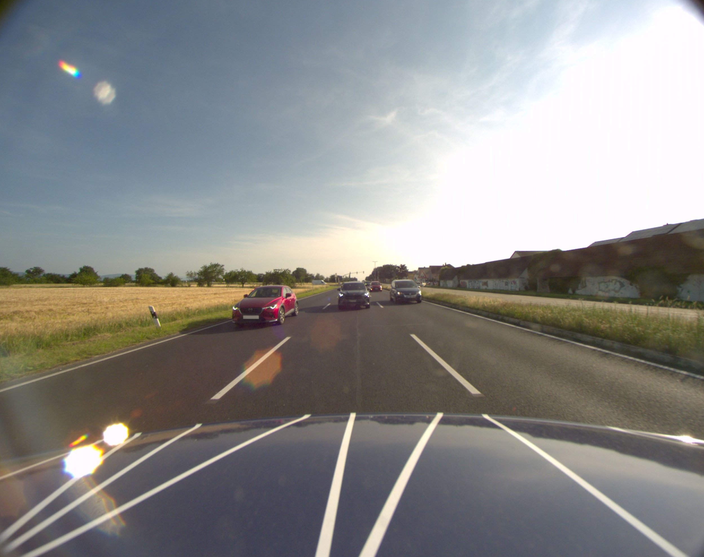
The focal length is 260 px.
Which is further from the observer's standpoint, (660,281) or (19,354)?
(660,281)

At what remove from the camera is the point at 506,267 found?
173 ft

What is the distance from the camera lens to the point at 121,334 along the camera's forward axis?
406 inches

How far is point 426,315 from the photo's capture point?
12.1 m

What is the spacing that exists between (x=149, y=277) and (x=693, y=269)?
351 ft

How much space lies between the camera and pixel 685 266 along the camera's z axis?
2247cm

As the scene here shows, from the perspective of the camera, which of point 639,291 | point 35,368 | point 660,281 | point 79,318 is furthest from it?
point 639,291

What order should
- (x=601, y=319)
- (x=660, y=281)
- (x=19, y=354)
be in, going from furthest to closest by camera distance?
(x=660, y=281), (x=19, y=354), (x=601, y=319)

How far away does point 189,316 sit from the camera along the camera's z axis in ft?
47.9

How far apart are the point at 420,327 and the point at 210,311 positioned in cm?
1404

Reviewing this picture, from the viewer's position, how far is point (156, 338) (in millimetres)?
8091

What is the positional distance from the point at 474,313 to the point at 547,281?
38839 mm

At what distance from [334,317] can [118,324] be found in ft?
29.1

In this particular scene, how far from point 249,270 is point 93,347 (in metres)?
63.4

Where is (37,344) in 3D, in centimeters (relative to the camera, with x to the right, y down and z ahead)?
(-959, 203, 785)

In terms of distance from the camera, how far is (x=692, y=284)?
71.1ft

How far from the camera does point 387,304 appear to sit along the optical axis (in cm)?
1820

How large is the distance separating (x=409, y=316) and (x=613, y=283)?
31474 millimetres

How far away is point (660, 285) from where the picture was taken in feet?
77.0

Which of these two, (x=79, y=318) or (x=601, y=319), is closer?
(x=601, y=319)

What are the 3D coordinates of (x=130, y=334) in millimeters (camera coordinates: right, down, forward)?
(-8353, 2110, 9712)

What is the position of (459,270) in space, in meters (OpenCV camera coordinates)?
(32.89, -2.33, 78.60)

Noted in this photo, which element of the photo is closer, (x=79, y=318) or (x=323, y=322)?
(x=323, y=322)
